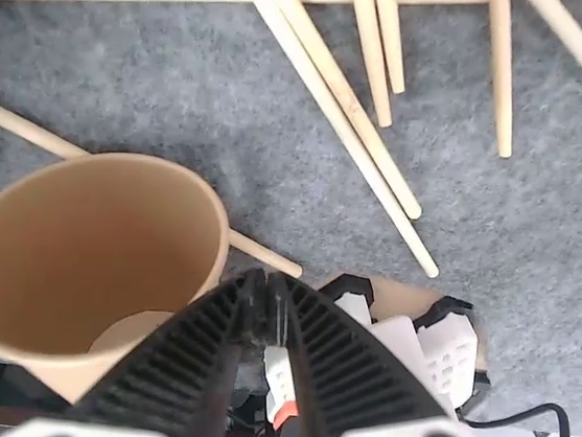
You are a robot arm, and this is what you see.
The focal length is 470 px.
Between the surface at x=553, y=227 and the surface at x=277, y=282, the nearer to the camera turns out to be the surface at x=277, y=282.
The distance from the surface at x=373, y=12 to the surface at x=293, y=331 is 9.6 centimeters.
The range from the camera to the surface at x=202, y=331 is 10.4 centimeters.
Comparing the surface at x=373, y=12 with the surface at x=293, y=331, the object at greater depth is the surface at x=373, y=12.
From where the picture was taken, the surface at x=8, y=21 is about 13.9 centimeters away.
In this image, the depth of the surface at x=252, y=111 is roughly 16.0 centimeters.
The actual distance between the surface at x=252, y=111 and the surface at x=553, y=227 is close to 13.6 centimeters.
